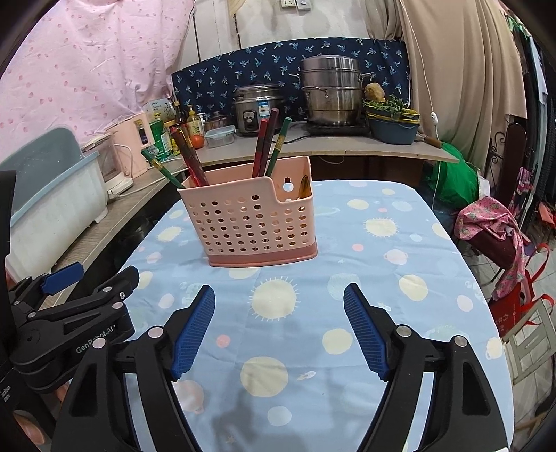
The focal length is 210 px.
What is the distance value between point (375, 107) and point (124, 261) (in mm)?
1106

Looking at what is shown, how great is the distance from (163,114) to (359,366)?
1417 mm

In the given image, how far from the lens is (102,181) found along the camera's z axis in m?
0.422

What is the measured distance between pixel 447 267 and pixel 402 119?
63.0cm

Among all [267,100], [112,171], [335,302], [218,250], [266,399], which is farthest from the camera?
[267,100]

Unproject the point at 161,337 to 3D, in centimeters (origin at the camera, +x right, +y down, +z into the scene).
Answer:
(-4.3, 3.8, 6.4)

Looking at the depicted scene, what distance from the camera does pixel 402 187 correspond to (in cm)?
49.2

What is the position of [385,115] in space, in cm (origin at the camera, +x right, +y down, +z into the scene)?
(39.6, -44.0, 64.7)

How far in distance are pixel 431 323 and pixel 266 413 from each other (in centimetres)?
22.1

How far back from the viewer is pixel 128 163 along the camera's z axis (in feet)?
2.120

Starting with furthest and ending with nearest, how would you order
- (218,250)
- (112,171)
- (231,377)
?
(112,171) → (218,250) → (231,377)

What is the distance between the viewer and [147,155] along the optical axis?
0.230 m

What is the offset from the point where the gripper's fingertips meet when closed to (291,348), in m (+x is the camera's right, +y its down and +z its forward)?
(0.013, 0.096, 0.095)

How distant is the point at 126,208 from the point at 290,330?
51.0cm

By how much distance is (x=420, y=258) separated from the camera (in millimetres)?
293

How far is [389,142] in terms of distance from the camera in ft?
2.393

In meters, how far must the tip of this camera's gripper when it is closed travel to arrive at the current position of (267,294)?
0.170

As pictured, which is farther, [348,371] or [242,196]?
[242,196]

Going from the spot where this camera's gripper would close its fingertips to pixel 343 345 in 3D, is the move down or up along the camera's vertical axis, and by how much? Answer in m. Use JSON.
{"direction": "down", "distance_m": 0.091}

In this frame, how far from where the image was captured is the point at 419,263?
0.285 m

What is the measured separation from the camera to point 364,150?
2.187 feet

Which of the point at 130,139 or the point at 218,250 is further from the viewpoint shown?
the point at 130,139

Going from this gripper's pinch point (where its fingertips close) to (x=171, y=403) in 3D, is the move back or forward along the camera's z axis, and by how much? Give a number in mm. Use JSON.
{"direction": "back", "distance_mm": 89}

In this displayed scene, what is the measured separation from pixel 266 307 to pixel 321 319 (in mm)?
76

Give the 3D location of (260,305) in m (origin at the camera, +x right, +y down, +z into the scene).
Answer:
(-0.025, 0.096, 0.278)

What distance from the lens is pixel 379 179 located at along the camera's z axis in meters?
0.839

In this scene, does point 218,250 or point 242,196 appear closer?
point 242,196
